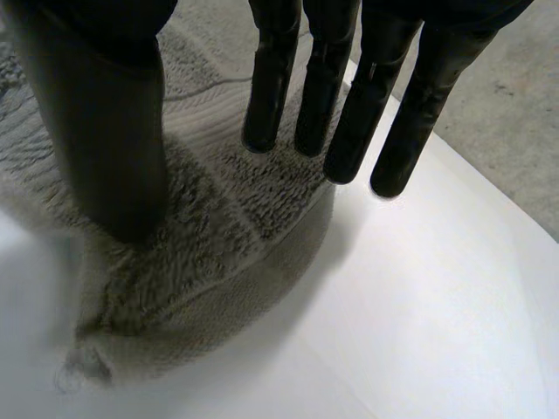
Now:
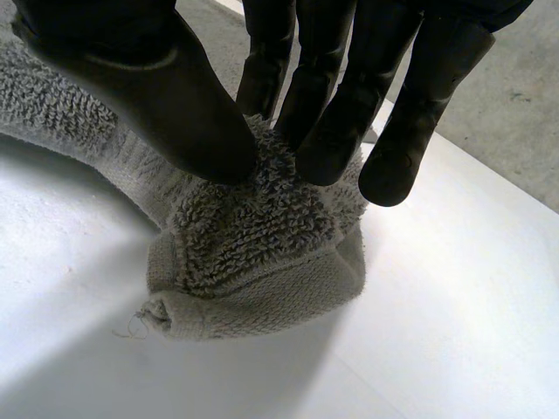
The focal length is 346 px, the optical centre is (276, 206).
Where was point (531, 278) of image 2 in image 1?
[496, 266]
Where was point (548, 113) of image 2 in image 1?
[528, 109]
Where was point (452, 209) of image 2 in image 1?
[425, 189]
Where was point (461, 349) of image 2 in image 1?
[420, 329]
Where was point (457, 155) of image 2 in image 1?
[435, 142]
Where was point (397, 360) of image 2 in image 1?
[349, 333]
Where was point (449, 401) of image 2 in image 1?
[401, 382]
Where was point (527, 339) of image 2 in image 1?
[488, 324]
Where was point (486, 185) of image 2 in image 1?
[460, 174]
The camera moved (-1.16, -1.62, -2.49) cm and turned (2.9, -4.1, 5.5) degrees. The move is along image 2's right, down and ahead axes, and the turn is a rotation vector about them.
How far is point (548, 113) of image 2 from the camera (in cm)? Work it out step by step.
Match in image 1: (528, 109)
Lens distortion: small
With the camera's turn undone = (528, 109) rotated by (-2.9, 4.1, -5.5) degrees = (553, 97)
Shift in y = 97 - 113 = -16 px
Pixels from centre = 97 - 206 = -109 px
Depth = (focal length * move down - pixels from centre * move ahead) / shift = (346 * (-1.62) - (-109) * (-2.49)) / (-16) = (-560.52 - 271.41) / (-16) = -831.93 / (-16) = 52.0 cm
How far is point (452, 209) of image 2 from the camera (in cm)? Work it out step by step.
Match in image 1: (425, 189)
Lens distortion: small
With the camera's turn undone = (425, 189) rotated by (-2.9, 4.1, -5.5) degrees = (453, 190)
Shift in y = 190 - 209 = -19 px
Pixels from centre = 190 - 206 = -16 px
Depth = (focal length * move down - pixels from centre * move ahead) / shift = (346 * (-1.62) - (-16) * (-2.49)) / (-19) = (-560.52 - 39.84) / (-19) = -600.36 / (-19) = 31.6 cm
